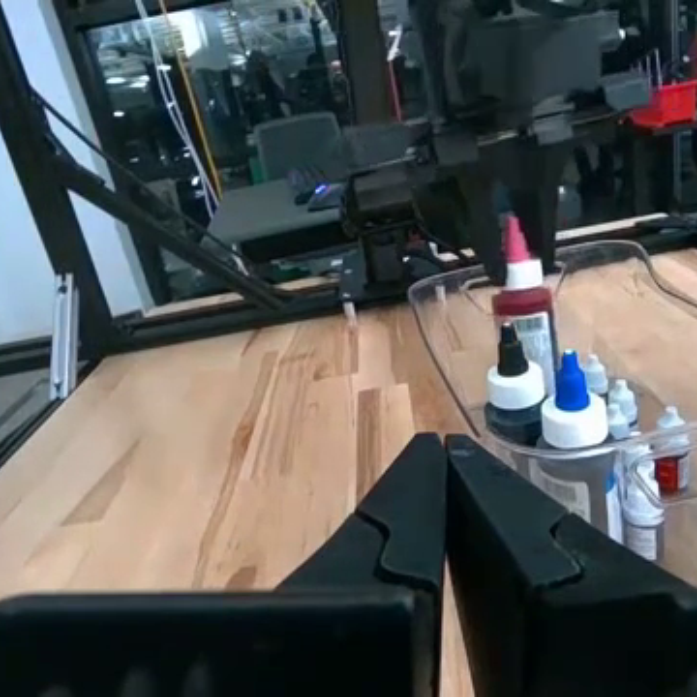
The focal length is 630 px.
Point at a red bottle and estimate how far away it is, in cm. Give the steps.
Location: (525, 299)
Edges: (492, 307), (552, 301)
Span in the image = sqrt((552 - 492)^2 + (307 - 301)^2) = 60 px
Actual span ≈ 3.3 cm
Distance from the camera = focal length * actual span / span in the image = 630 * 3.3 / 60 = 34.6 cm
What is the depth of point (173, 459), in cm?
49.9
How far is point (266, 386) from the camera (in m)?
0.60
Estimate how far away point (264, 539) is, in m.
0.39
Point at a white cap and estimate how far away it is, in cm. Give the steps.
Location: (514, 390)
Edges: (489, 389), (543, 384)
Span in the image = sqrt((543 - 489)^2 + (389 - 384)^2) = 54 px
Actual span ≈ 2.6 cm
Distance from the camera = focal length * actual span / span in the image = 630 * 2.6 / 54 = 30.3 cm
